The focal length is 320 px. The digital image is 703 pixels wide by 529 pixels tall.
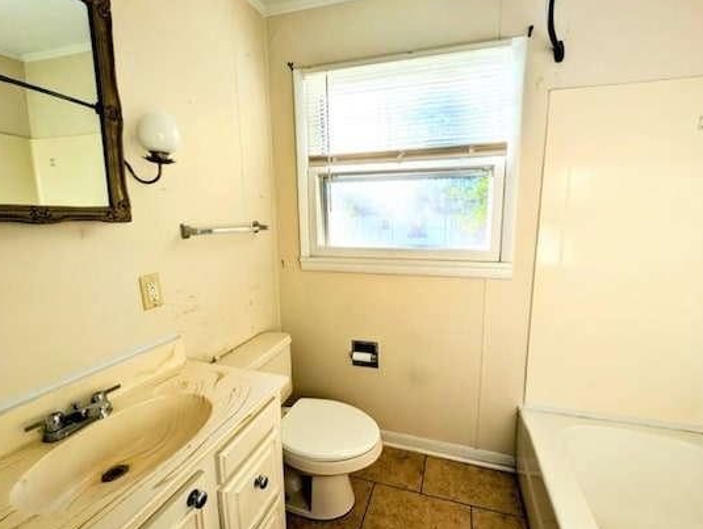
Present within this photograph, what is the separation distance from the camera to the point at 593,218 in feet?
4.52

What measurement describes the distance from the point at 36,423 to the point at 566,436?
190 centimetres

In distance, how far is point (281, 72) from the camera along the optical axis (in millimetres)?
1738

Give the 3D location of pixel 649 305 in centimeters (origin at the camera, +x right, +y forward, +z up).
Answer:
(132, 136, -18)

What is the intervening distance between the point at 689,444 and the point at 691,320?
522 mm

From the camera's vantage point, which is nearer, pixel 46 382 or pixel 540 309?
pixel 46 382

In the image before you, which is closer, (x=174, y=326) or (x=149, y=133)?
(x=149, y=133)

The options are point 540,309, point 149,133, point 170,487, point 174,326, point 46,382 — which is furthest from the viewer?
point 540,309

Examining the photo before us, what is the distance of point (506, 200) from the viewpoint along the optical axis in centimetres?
148

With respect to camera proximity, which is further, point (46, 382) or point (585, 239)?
point (585, 239)

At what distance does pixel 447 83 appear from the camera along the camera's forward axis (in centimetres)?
151

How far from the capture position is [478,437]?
67.4 inches

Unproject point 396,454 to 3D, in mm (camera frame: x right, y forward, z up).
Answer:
(262, 1821, -1078)

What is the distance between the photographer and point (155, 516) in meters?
0.72

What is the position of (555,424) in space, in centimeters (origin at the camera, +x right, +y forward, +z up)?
(95, 146, -74)

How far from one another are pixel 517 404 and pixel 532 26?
1771 millimetres

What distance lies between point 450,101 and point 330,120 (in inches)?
24.3

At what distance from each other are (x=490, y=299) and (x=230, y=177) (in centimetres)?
139

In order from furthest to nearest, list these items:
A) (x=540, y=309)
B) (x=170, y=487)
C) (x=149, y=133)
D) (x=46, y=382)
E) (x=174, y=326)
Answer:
(x=540, y=309), (x=174, y=326), (x=149, y=133), (x=46, y=382), (x=170, y=487)

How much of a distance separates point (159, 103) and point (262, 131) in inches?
24.0

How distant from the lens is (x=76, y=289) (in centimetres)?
96

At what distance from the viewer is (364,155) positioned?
5.50ft

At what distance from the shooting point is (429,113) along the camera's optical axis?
5.11ft
